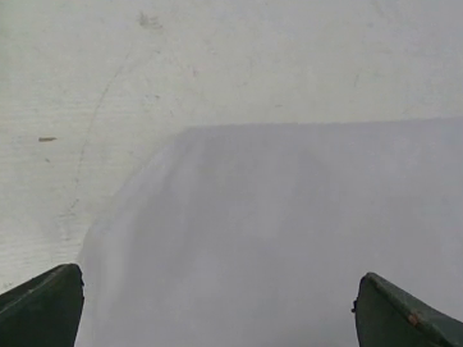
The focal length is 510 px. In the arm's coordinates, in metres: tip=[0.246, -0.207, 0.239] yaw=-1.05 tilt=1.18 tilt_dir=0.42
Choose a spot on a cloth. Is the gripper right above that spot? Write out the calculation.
Cloth: at (227, 260)
Spot straight below the gripper: (151, 329)
Gap right in the picture ≈ 0.053 m
Gap up in the picture ≈ 0.053 m
Picture right, in the arm's axes = (cos(yaw), sin(yaw)) = (cos(-1.05), sin(-1.05)) = (0.498, -0.867)
Picture up, in the arm's axes = (-sin(yaw), cos(yaw)) = (0.867, 0.498)
Move = gap right · picture right + gap up · picture up = 0.053 · (0.498, -0.867) + 0.053 · (0.867, 0.498) = (0.072, -0.020) m
Goal = tip + move = (0.246, -0.207) + (0.072, -0.020) = (0.318, -0.227) m
Length of the move = √(0.072² + (-0.020)²) = 0.075 m
Lined up (within 0.02 m)? 0.075 ≥ 0.02, so no
